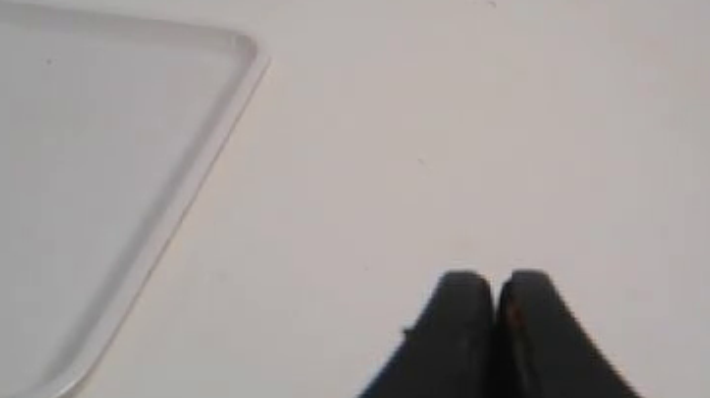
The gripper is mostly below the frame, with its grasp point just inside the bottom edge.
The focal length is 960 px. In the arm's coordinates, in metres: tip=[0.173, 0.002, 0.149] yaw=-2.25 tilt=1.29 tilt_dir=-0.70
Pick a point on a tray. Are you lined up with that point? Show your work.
Tray: at (12, 183)
Going straight down, the gripper lands: below the image
Offset right in the image ≈ -0.178 m
Offset up in the image ≈ 0.237 m
Image right, in the arm's axes = (cos(yaw), sin(yaw)) = (cos(-2.25), sin(-2.25)) = (-0.628, -0.778)
Image up, in the arm's axes = (-sin(yaw), cos(yaw)) = (0.778, -0.628)
Move = offset right * image right + offset up * image up = -0.178 * (-0.628, -0.778) + 0.237 * (0.778, -0.628) = (0.296, -0.010) m
New position = tip + move = (0.173, 0.002) + (0.296, -0.010) = (0.469, -0.008) m
Distance to move = sqrt(0.296^2 + (-0.010)^2) = 0.296 m
Lined up (within 0.02 m)? 0.296 >= 0.02, so no
